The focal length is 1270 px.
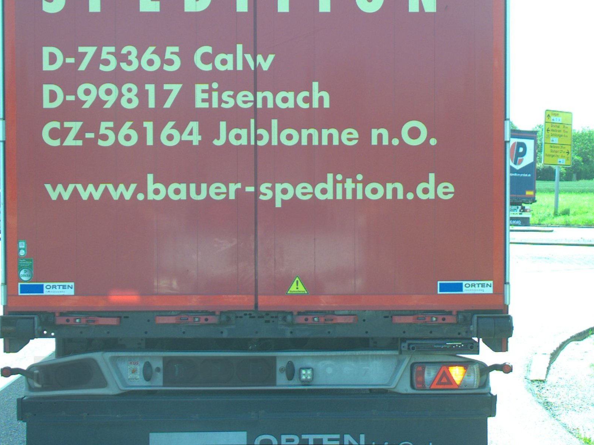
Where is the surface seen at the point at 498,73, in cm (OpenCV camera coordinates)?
(98, -72, 618)

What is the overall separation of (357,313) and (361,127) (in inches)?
36.5

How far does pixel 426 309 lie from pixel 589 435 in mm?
2848

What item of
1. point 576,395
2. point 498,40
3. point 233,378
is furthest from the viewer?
point 576,395

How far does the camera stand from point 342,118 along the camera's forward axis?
640 cm

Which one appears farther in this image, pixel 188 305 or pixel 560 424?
pixel 560 424

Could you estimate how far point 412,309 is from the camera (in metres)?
6.33

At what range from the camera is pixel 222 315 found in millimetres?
6441

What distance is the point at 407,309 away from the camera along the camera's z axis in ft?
20.7

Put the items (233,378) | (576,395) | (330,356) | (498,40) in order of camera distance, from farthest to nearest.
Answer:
(576,395)
(330,356)
(233,378)
(498,40)

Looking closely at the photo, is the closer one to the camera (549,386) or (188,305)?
(188,305)

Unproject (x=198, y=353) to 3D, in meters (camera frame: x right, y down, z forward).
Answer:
(-0.66, 0.87, 8.49)

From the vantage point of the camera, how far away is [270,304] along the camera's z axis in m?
6.30

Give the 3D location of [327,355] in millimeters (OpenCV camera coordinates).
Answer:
(205, 891, 8559)

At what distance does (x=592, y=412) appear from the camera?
9.45m

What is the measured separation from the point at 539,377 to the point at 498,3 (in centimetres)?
531

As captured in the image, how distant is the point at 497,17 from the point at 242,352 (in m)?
3.29

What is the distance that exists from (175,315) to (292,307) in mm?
584

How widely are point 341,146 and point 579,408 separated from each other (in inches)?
161

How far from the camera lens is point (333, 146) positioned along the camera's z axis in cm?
646

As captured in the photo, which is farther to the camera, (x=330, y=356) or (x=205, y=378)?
(x=330, y=356)

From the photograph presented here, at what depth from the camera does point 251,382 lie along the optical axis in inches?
257

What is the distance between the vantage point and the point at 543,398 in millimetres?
9799
